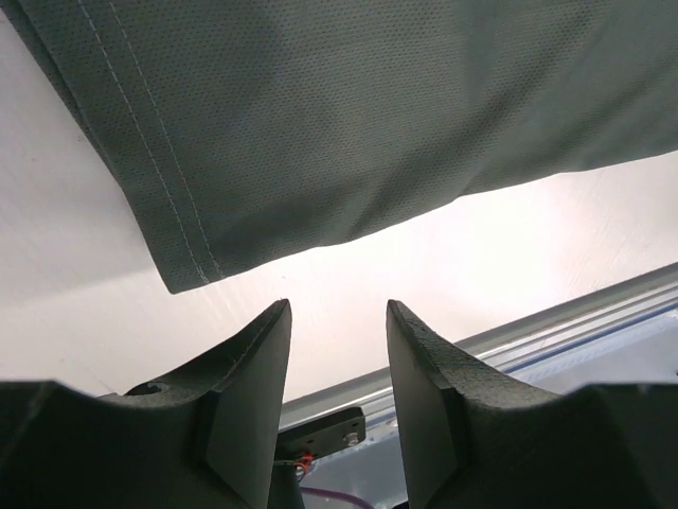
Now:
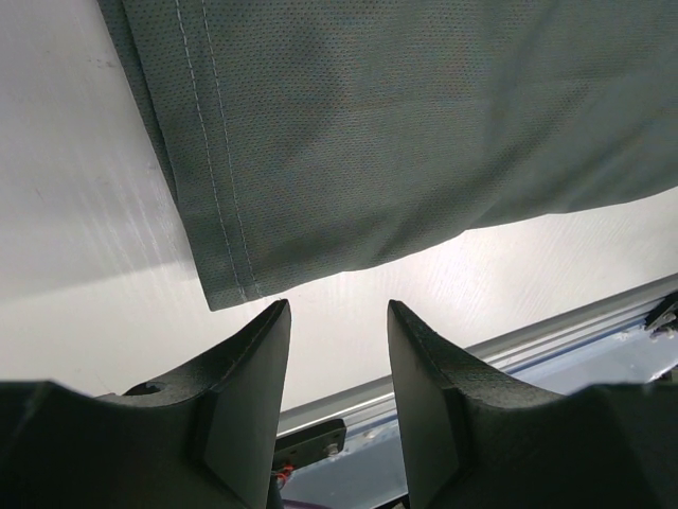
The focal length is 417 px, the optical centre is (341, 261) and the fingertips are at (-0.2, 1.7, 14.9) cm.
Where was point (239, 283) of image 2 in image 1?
[196, 262]
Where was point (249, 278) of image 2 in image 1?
[207, 256]
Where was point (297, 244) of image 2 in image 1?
[259, 218]
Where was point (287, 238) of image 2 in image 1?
[247, 211]
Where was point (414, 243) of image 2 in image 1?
[396, 212]
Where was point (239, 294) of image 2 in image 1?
[198, 274]
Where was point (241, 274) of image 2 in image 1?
[197, 252]
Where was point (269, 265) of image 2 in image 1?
[229, 242]
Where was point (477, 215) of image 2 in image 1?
[470, 178]
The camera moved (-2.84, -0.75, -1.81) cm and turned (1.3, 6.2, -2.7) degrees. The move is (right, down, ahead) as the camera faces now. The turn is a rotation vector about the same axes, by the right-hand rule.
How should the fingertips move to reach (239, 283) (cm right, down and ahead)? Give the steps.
In image 1: (196, 262)
Lens distortion: small
With the camera's turn undone = (196, 262) rotated by (-1.3, -6.2, 2.7) degrees = (143, 263)
Disparity in x = 143 - 239 = -96 px
Pixels from centre = 143 - 341 = -198 px
Depth = (focal length * move right - pixels from centre * move ahead) / disparity = (417 * (-2.84) - (-198) * (-1.81)) / (-96) = (-1184.28 - 358.38) / (-96) = -1542.66 / (-96) = 16.1 cm
Right of the camera = (x - centre x) * depth / focal length = (239 - 341) * 16.1 / 417 = -3.9 cm
Down from the camera = (y - centre y) * depth / focal length = (283 - 261) * 16.1 / 417 = 0.8 cm
Offset = (right, down, depth) - fingertips = (-3.9, 0.8, 16.1) - (-0.2, 1.7, 14.9) = (-3.7, -0.9, 1.2) cm
Between the fingers? maybe
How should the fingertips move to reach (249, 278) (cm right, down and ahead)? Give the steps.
In image 1: (207, 256)
Lens distortion: small
With the camera's turn undone = (207, 256) rotated by (-1.3, -6.2, 2.7) degrees = (155, 258)
Disparity in x = 155 - 249 = -94 px
Pixels from centre = 155 - 341 = -186 px
Depth = (focal length * move right - pixels from centre * move ahead) / disparity = (417 * (-2.84) - (-186) * (-1.81)) / (-94) = (-1184.28 - 336.66) / (-94) = -1520.94 / (-94) = 16.2 cm
Right of the camera = (x - centre x) * depth / focal length = (249 - 341) * 16.2 / 417 = -3.6 cm
Down from the camera = (y - centre y) * depth / focal length = (278 - 261) * 16.2 / 417 = 0.7 cm
Offset = (right, down, depth) - fingertips = (-3.6, 0.7, 16.2) - (-0.2, 1.7, 14.9) = (-3.4, -1.0, 1.3) cm
Between the fingers? no
